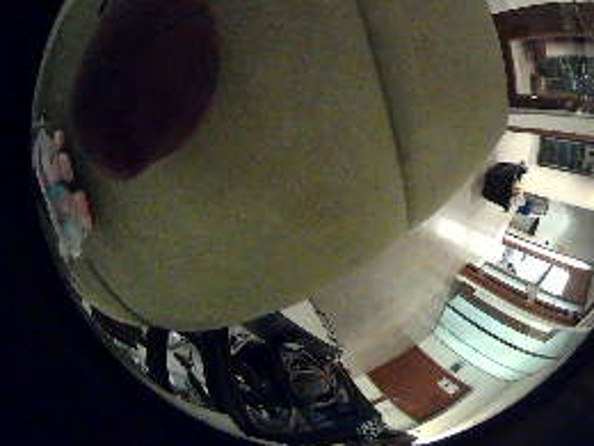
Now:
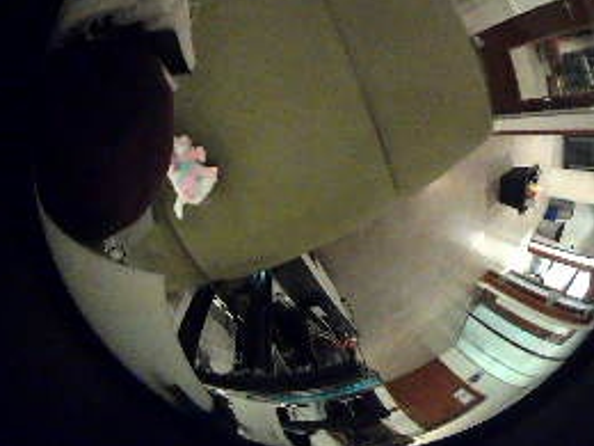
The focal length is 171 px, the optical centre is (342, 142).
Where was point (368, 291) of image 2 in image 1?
[348, 296]
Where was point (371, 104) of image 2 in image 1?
[383, 58]
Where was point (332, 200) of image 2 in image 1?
[301, 253]
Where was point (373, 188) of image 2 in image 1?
[378, 221]
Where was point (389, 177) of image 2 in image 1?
[404, 197]
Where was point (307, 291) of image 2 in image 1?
[279, 331]
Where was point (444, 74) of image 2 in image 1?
[472, 41]
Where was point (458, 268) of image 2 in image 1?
[439, 263]
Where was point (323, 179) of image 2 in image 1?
[278, 219]
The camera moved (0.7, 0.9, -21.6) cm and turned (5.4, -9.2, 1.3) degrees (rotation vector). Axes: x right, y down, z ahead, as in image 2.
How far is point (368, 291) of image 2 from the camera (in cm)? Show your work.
Same point in image 1: (348, 296)
Lens distortion: too large to triangulate
Estimated depth: about 96.7 cm
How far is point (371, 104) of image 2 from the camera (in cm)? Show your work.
Same point in image 1: (383, 58)
Lens distortion: too large to triangulate
Estimated depth: about 40.0 cm
